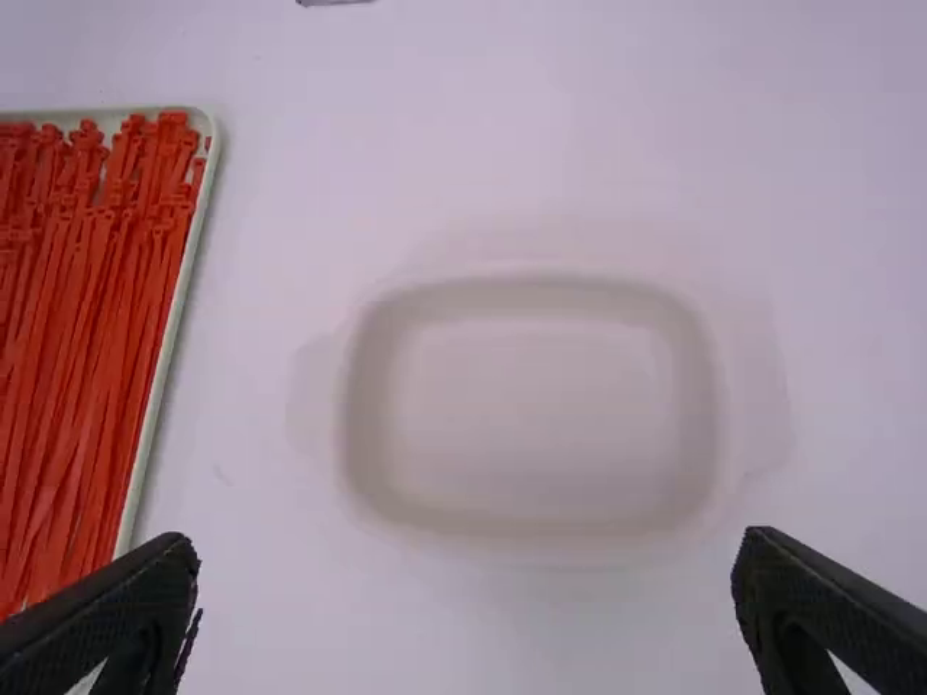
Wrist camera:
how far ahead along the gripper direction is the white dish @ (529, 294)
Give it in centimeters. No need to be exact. About 22cm.
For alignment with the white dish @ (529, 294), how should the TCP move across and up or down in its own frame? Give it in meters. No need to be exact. It's 0.03m right and 0.03m down.
